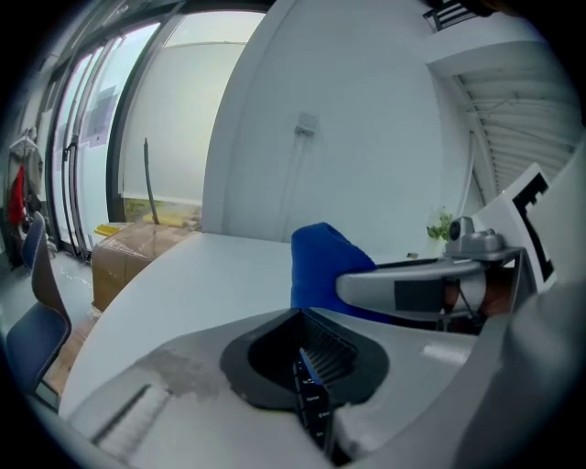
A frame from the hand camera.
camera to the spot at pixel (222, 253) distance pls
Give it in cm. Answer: 34.1 centimetres
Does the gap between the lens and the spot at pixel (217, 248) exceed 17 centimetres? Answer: yes
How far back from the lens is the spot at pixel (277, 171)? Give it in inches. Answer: 21.1 inches
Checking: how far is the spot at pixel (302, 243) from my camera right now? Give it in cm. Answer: 11.9 centimetres
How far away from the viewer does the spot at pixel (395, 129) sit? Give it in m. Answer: 0.567 metres
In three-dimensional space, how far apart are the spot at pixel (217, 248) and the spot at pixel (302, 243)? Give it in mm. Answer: 332 millimetres
